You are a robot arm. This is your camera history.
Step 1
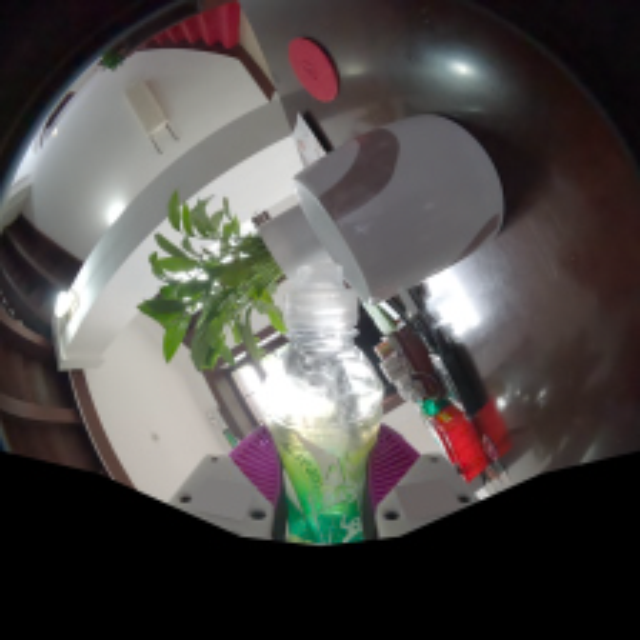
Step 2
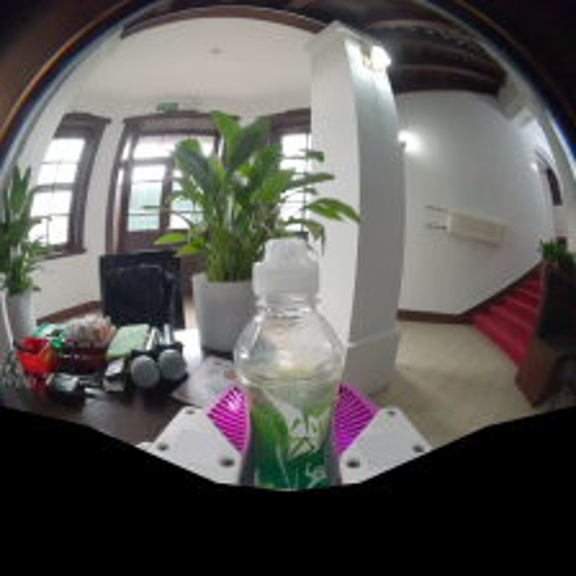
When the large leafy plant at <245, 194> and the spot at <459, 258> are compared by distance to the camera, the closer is the large leafy plant at <245, 194>.
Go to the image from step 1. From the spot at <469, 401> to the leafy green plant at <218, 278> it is 0.560 m.
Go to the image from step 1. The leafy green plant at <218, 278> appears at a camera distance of 0.548 m.
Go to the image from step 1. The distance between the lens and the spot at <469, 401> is 0.294 m.
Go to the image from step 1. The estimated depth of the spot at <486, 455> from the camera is 0.324 m.
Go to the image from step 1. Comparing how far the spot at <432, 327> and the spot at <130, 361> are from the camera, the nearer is the spot at <432, 327>.
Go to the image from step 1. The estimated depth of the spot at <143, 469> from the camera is 1.731 m.
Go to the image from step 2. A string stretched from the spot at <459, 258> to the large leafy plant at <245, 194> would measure 3.193 m.
